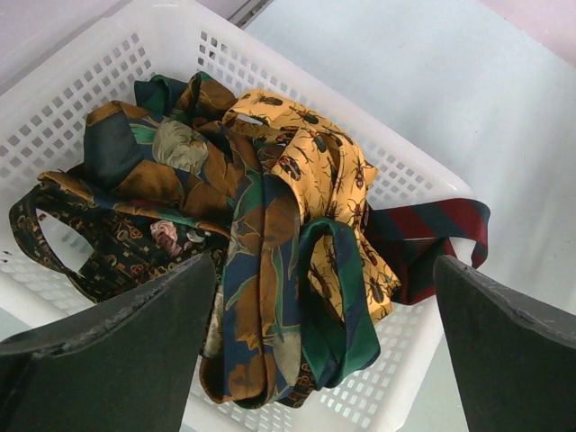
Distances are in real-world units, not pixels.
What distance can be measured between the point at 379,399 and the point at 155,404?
219 mm

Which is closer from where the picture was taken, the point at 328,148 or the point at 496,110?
the point at 328,148

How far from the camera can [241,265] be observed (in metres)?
0.282

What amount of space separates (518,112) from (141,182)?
18.89 inches

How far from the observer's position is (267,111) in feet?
1.097

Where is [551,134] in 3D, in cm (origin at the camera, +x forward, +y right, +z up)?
(49.5, 36.2, 11.2)

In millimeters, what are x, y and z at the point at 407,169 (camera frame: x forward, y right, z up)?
(336, 107, 41)

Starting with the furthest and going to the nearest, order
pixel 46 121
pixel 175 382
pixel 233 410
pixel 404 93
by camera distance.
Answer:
pixel 404 93
pixel 46 121
pixel 233 410
pixel 175 382

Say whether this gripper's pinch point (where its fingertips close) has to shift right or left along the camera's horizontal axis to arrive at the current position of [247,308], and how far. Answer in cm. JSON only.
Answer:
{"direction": "left", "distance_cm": 4.1}

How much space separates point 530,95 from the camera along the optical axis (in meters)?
0.511

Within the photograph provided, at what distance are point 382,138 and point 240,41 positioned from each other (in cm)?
14.5

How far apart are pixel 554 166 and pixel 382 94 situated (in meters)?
0.251

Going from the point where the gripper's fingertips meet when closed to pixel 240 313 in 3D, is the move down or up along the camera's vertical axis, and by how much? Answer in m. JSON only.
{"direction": "down", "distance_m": 0.051}

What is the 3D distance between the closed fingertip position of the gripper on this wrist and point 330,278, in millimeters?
182

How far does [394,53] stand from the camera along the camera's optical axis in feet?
1.626

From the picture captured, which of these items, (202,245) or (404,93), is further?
(404,93)

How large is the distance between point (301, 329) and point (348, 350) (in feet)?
0.125

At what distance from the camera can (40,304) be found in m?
0.253

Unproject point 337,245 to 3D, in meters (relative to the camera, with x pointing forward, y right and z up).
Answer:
(0.284, 0.038, -0.022)

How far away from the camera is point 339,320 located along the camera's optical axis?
1.031 ft

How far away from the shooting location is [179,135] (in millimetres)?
320

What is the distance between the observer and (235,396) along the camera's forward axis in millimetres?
259

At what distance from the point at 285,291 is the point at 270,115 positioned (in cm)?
14.9

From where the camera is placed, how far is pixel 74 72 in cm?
30.7

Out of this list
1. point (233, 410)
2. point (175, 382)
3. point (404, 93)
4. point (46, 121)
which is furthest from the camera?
point (404, 93)

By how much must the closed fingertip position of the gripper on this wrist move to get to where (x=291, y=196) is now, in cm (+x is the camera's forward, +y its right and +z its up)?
(14.5, -1.0, 3.3)

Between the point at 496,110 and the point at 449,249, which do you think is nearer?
the point at 449,249
